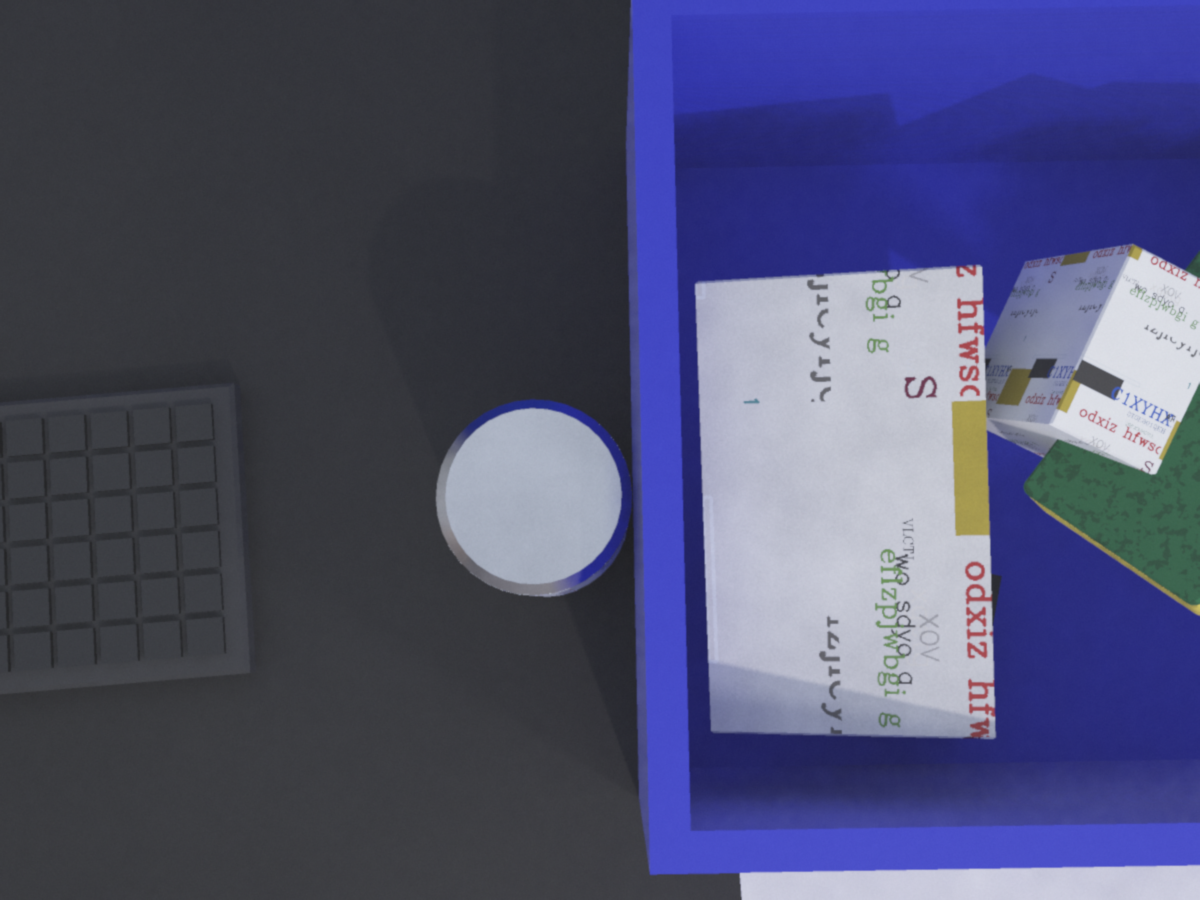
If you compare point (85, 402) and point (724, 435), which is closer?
point (724, 435)

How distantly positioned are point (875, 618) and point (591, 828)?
194 mm

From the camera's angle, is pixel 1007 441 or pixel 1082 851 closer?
pixel 1082 851

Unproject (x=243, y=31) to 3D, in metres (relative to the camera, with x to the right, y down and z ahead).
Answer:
(-0.169, -0.198, 0.646)

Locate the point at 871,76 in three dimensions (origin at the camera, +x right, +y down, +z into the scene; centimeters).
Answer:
(10.5, -14.4, 52.6)

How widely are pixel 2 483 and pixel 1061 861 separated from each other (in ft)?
1.518

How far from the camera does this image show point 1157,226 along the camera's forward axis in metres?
0.629

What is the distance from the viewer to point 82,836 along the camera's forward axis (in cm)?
60.5

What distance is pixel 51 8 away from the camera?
0.648 meters

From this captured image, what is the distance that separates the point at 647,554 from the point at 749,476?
60mm

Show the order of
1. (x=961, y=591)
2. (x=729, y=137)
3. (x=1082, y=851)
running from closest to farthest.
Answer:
(x=1082, y=851), (x=961, y=591), (x=729, y=137)

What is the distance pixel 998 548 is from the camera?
613mm

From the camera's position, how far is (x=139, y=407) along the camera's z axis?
612 millimetres

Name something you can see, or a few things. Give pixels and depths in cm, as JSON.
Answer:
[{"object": "can", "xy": [535, 498], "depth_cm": 51.0}]

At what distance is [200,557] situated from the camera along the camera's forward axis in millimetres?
601

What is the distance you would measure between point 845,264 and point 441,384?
194mm

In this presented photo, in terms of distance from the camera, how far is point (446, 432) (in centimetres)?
62.4

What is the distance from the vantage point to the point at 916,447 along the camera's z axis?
1.549ft
